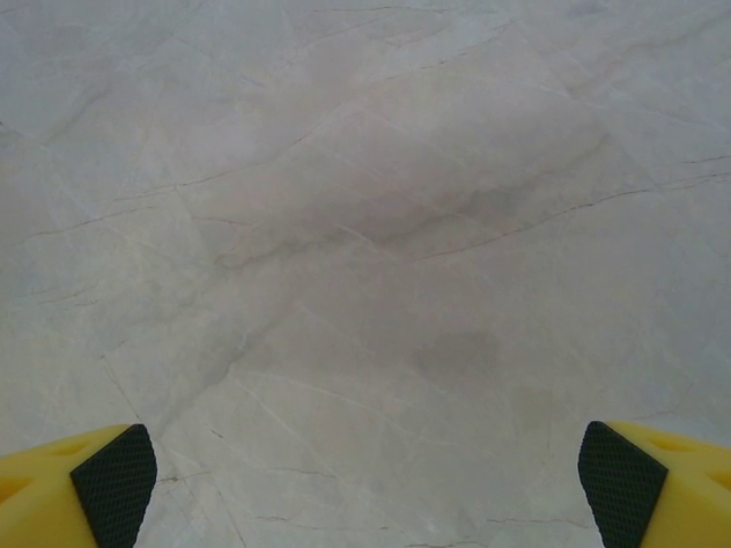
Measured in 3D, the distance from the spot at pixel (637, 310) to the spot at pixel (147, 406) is eighteen centimetres.
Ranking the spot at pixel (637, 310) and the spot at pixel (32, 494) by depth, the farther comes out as the spot at pixel (637, 310).
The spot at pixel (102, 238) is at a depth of nineteen centimetres.
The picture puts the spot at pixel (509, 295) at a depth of sixteen centimetres.
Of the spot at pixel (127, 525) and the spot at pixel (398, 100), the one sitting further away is the spot at pixel (398, 100).
